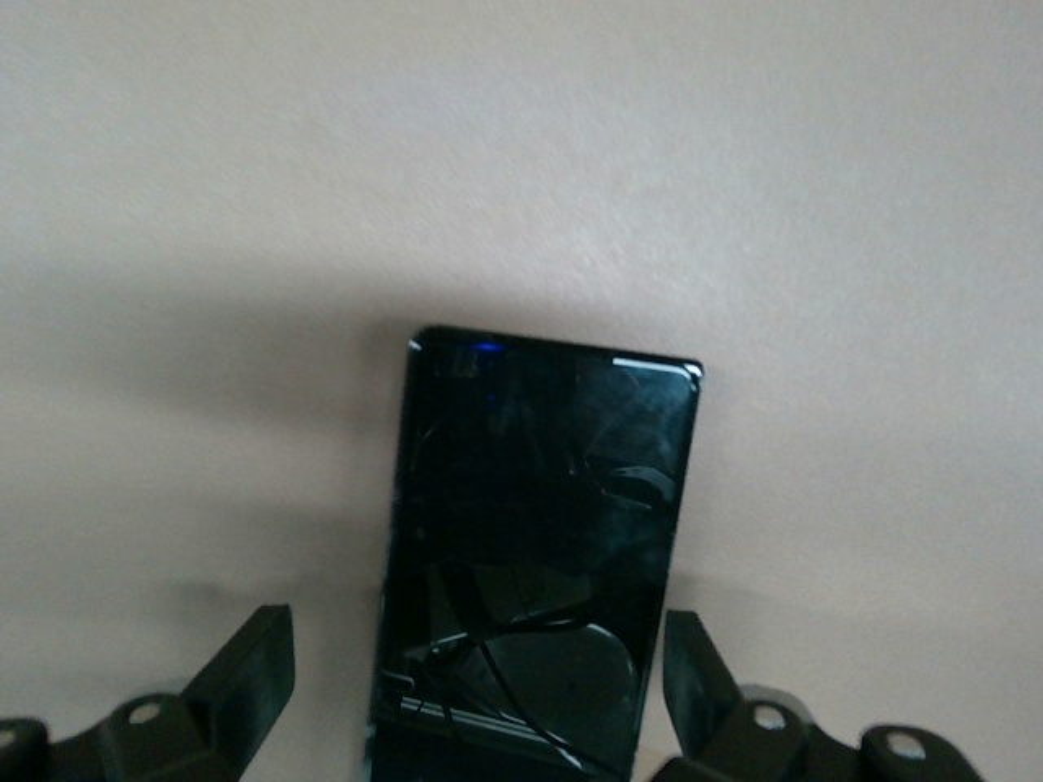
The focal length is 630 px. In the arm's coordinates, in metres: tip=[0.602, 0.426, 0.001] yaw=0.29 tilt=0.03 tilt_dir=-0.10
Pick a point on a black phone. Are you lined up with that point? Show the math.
Black phone: pixel (545, 448)
Spot straight below the gripper: (484, 622)
Gap right in the image ≈ 0.016 m
Gap up in the image ≈ 0.049 m
Image right, in the arm's axes = (cos(yaw), sin(yaw)) = (cos(0.29), sin(0.29)) = (0.958, 0.286)
Image up, in the arm's axes = (-sin(yaw), cos(yaw)) = (-0.286, 0.958)
Move = gap right * image right + gap up * image up = 0.016 * (0.958, 0.286) + 0.049 * (-0.286, 0.958) = (0.001, 0.052) m
New position = tip + move = (0.602, 0.426) + (0.001, 0.052) = (0.603, 0.478) m
Length of the move = sqrt(0.001^2 + 0.052^2) = 0.052 m
Lined up (within 0.02 m)? 0.052 >= 0.02, so no
